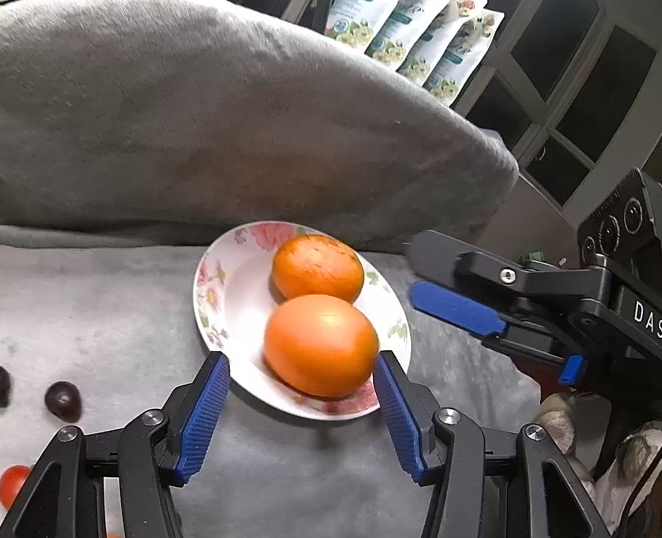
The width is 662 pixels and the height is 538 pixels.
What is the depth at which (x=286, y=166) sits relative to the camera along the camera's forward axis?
224mm

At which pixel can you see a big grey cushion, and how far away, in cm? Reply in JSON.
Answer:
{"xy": [159, 120], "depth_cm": 15.0}

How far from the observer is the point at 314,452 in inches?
6.95

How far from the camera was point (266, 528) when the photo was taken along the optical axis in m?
0.127

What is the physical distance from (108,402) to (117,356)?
0.032 meters

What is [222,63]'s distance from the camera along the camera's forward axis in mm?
144

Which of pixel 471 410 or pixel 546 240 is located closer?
pixel 471 410

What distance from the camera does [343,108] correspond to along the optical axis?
0.684 feet

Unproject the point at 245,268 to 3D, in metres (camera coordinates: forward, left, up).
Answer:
(0.239, 0.068, 0.000)

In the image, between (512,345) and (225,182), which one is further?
(225,182)

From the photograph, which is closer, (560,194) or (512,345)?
(512,345)

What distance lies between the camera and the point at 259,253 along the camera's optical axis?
254 millimetres

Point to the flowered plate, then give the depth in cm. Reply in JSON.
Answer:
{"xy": [204, 295], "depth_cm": 19.0}

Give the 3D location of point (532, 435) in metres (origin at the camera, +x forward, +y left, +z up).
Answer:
(0.064, -0.059, -0.046)

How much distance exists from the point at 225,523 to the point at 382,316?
205mm

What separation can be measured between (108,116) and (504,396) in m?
0.453

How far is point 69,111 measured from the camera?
0.374 feet

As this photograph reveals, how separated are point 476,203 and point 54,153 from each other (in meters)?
0.457

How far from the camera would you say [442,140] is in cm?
27.7

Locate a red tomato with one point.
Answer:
(14, 486)
